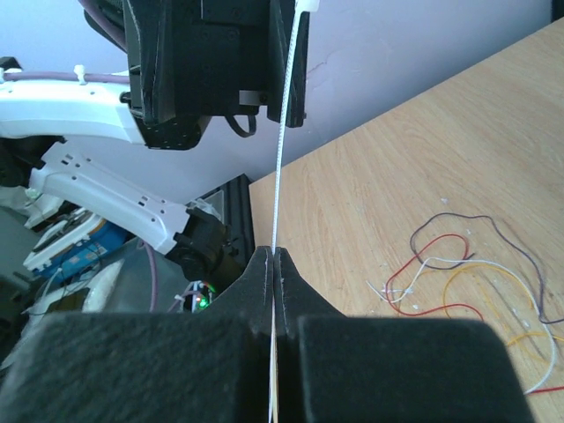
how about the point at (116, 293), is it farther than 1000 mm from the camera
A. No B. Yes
A. No
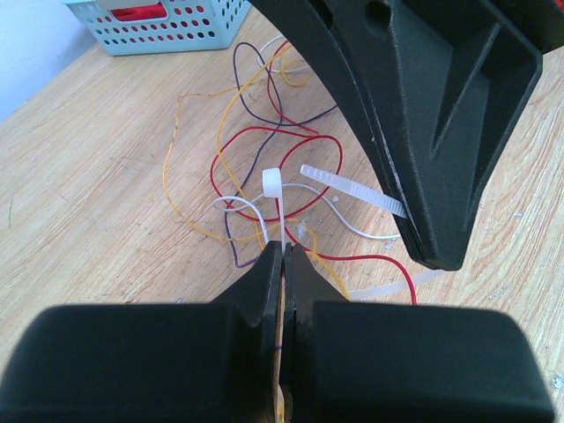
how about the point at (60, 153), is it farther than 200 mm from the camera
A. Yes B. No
A. Yes
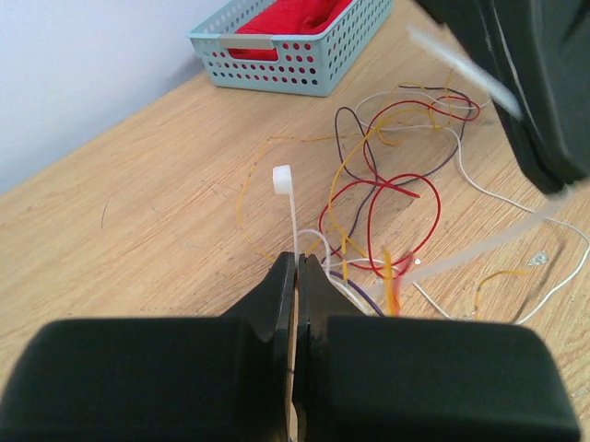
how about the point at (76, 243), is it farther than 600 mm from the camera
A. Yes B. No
B. No
